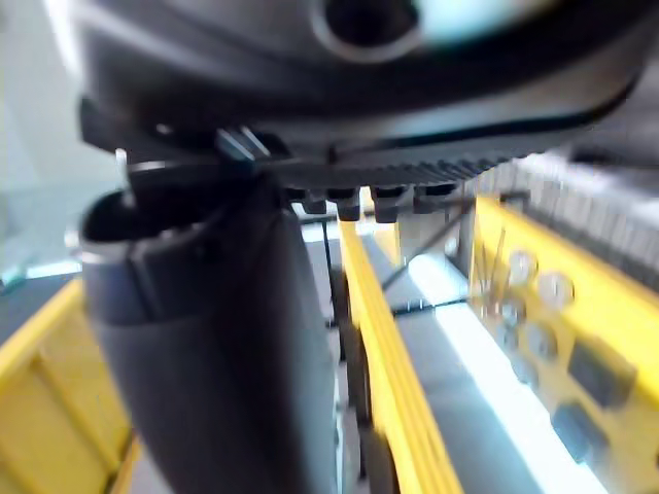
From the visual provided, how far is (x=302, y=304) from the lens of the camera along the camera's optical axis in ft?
0.221

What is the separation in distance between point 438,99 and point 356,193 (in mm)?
73

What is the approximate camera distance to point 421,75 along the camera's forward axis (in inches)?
1.82

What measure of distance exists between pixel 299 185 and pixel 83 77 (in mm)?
41

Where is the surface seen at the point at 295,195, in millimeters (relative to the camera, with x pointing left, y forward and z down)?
(14, 108, -20)

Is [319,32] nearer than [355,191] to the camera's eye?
Yes

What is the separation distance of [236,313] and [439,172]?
2.08 inches

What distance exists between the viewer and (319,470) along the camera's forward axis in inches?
2.83

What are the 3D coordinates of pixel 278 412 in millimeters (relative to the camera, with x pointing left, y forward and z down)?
(11, 62, 31)

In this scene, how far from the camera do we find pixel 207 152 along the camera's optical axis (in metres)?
0.055

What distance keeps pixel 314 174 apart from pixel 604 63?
0.050 m

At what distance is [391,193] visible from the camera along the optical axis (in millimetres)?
121

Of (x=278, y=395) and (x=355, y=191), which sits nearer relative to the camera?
(x=278, y=395)

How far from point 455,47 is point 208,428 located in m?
0.073

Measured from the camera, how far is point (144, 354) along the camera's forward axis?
0.050 meters

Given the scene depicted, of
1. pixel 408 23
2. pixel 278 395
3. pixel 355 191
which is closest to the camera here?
pixel 408 23

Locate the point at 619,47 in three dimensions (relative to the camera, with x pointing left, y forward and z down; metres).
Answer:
(-0.040, 0.043, -0.029)

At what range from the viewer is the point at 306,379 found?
0.067 metres

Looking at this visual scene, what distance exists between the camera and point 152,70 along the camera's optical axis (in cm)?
4.5

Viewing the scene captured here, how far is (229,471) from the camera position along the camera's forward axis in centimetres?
6.1

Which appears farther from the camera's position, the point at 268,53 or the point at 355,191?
the point at 355,191

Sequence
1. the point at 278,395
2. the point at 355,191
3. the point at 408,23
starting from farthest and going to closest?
the point at 355,191 → the point at 278,395 → the point at 408,23

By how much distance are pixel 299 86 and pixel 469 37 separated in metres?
0.024
